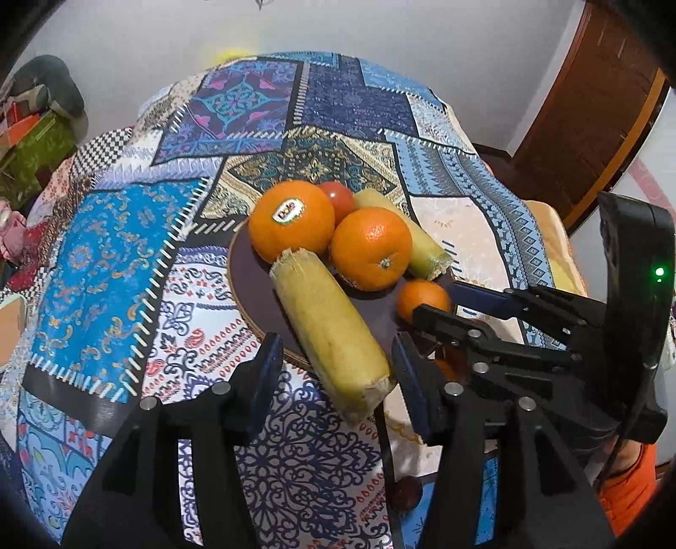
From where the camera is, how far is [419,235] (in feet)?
0.71

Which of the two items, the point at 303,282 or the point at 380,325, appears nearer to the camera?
the point at 303,282

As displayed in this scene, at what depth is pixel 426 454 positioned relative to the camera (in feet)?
0.45

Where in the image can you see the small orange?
(422, 295)

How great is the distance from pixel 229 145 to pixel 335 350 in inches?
12.18

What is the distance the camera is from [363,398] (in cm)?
10.9

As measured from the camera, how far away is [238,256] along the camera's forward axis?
0.19 meters

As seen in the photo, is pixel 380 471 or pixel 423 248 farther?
pixel 423 248

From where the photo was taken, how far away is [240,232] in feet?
0.67

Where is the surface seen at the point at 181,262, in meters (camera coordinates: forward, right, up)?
(0.192, -0.134, 0.009)

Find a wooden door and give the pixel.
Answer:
(592, 105)

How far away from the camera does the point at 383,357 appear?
0.12 meters

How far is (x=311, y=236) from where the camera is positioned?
173mm

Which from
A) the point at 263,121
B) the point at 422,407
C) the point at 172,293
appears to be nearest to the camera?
the point at 422,407

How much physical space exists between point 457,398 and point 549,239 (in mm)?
331

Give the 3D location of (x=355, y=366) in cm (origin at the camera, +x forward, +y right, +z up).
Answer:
(11.5, 0.8, -4.4)

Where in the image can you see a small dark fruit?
[405,492]

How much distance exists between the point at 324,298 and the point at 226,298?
91 mm

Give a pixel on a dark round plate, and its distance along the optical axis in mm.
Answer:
[249,278], 184 mm

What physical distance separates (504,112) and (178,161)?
2132 millimetres

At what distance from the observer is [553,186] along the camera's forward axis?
53.00 inches
